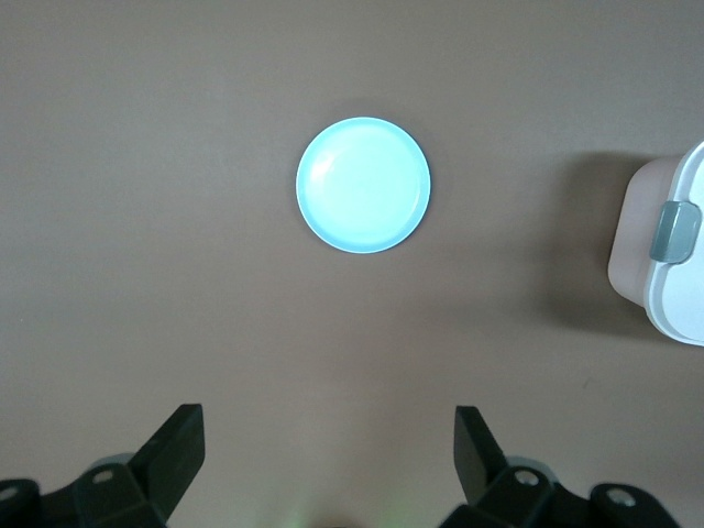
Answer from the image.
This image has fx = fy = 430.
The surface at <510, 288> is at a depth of 62.1 centimeters.
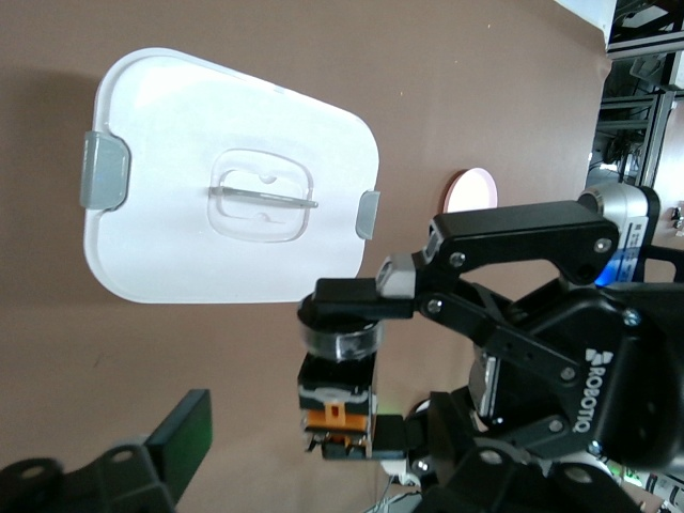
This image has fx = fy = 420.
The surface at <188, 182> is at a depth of 39.6 centimeters.
